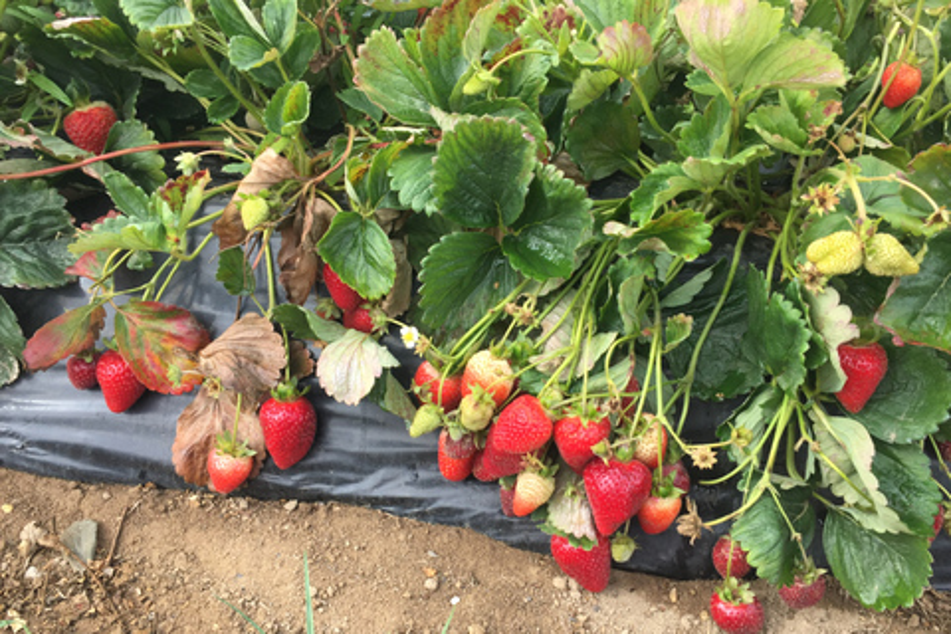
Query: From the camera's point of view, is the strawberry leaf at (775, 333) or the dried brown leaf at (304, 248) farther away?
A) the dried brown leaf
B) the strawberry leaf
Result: A) the dried brown leaf
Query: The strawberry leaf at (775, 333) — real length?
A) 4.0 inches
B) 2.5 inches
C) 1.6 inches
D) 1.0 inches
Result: B) 2.5 inches
